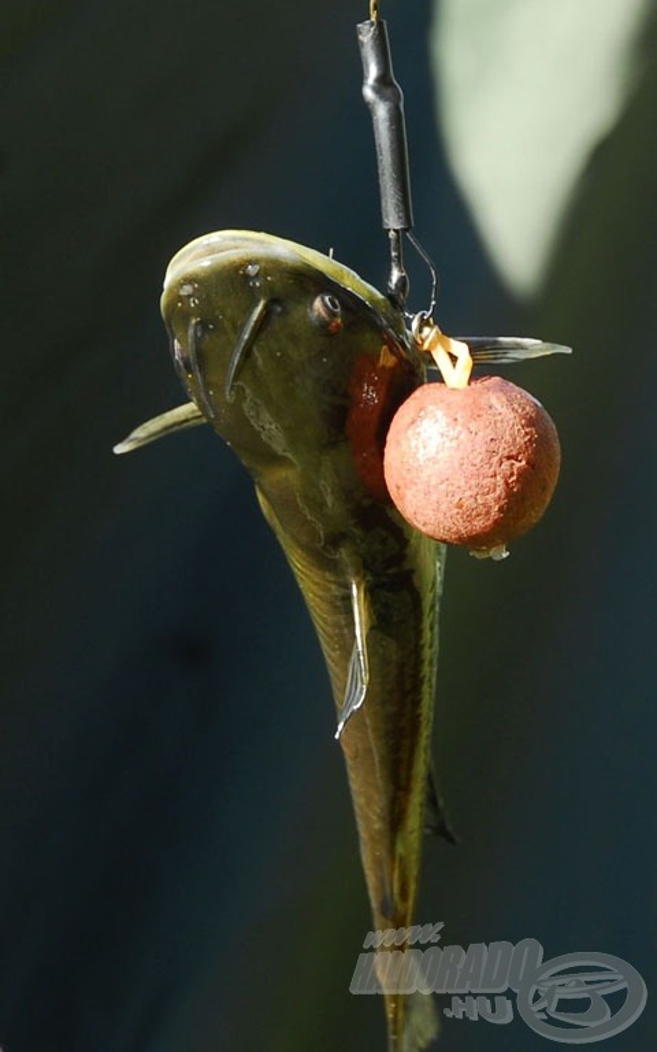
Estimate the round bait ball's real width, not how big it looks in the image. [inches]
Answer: 0.8
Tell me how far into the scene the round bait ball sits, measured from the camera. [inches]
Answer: 7.6
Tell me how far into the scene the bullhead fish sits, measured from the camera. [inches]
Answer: 8.7
